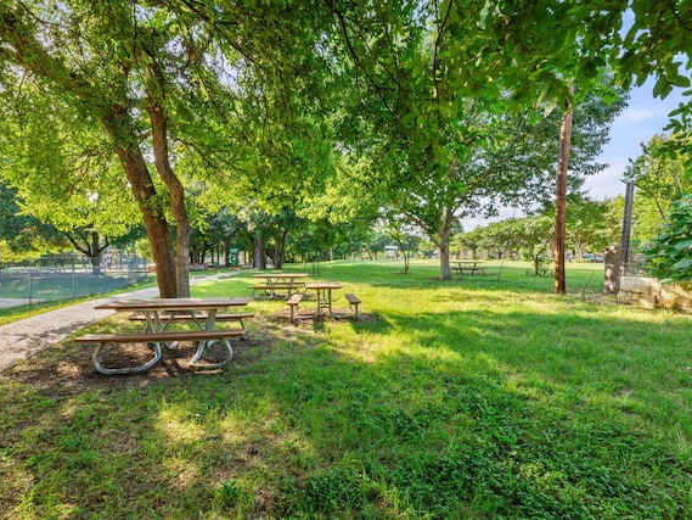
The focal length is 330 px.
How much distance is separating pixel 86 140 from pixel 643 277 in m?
14.4

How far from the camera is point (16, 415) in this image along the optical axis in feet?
10.8

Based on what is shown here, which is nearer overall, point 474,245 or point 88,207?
point 88,207

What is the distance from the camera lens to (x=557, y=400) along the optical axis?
368 cm

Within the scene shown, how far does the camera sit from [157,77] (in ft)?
15.4

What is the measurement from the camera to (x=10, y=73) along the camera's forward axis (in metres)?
5.09

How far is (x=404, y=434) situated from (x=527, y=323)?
5.51 m

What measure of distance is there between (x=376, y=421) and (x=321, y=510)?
3.75 ft

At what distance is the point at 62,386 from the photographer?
4056mm

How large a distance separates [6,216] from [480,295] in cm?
3116

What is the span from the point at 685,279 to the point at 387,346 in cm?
789

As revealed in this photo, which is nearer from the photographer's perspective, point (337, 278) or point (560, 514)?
point (560, 514)

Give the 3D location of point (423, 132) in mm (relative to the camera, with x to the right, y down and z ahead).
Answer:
(532, -874, 2292)

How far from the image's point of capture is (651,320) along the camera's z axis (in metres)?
7.41

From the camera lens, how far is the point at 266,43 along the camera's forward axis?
10.2 feet

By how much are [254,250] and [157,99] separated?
32.1 m

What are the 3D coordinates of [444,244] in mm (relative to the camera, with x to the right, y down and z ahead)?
(5525, -887, 18824)

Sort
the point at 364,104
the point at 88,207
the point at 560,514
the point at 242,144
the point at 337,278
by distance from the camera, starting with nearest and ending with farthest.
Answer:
the point at 560,514 → the point at 364,104 → the point at 242,144 → the point at 88,207 → the point at 337,278

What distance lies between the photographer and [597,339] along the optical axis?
608cm

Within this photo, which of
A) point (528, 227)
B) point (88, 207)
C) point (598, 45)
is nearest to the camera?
point (598, 45)

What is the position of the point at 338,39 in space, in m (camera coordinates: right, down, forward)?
(-0.07, -2.17, 3.29)

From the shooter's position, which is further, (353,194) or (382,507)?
(353,194)

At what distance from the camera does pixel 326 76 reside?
3.69 metres
